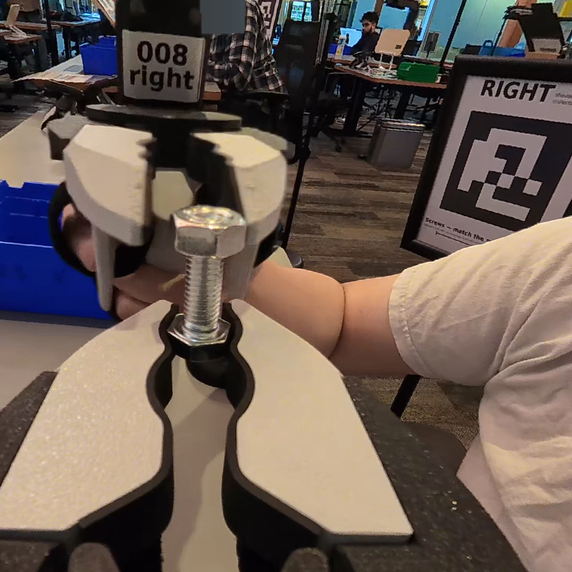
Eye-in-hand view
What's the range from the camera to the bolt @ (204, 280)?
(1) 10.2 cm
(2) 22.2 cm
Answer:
1
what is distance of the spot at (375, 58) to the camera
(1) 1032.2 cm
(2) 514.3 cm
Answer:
2
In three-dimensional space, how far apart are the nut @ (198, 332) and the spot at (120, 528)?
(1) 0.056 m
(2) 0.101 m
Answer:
1
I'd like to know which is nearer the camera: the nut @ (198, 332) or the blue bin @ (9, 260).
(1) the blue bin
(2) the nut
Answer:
2
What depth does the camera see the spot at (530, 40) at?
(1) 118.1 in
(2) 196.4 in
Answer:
1
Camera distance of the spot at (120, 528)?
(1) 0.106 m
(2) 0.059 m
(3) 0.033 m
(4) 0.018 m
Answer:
2
